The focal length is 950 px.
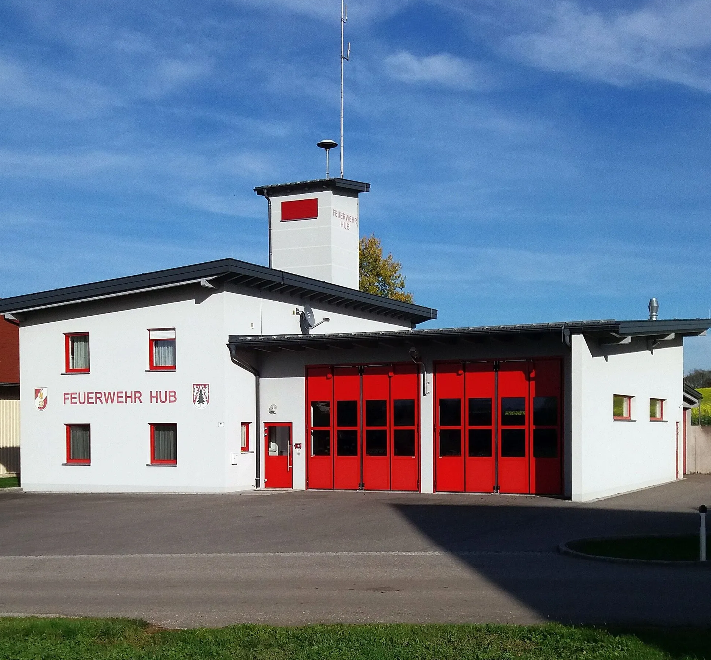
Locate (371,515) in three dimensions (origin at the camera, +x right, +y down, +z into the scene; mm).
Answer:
(327, 3876, 19762)

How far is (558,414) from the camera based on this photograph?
75.7 ft

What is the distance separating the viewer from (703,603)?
10133 mm

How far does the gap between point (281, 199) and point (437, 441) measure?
13.0 m

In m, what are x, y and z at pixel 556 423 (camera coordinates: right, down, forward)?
(4.91, 2.27, 23.09)

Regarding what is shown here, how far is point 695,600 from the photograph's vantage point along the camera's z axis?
1031cm

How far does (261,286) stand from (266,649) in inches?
773

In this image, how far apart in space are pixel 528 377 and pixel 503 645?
15.7m

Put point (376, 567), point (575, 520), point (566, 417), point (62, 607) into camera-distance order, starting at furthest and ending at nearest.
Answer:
point (566, 417) → point (575, 520) → point (376, 567) → point (62, 607)

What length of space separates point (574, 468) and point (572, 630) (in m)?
13.7

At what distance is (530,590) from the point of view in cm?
1125

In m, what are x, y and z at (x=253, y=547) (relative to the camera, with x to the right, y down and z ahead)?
(-1.73, 3.68, 16.00)

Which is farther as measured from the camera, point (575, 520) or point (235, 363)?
point (235, 363)

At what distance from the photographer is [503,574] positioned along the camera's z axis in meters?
12.5

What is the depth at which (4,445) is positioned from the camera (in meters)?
35.7

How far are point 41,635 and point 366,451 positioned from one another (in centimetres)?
1665

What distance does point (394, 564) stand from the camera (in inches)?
539

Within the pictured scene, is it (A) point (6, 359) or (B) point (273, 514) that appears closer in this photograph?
(B) point (273, 514)

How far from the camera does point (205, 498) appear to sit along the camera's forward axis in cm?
2454

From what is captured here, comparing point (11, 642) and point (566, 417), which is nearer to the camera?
point (11, 642)

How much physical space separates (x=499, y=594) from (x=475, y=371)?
1331cm

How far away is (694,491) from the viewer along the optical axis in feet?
83.8

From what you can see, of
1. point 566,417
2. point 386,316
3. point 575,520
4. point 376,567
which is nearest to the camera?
point 376,567
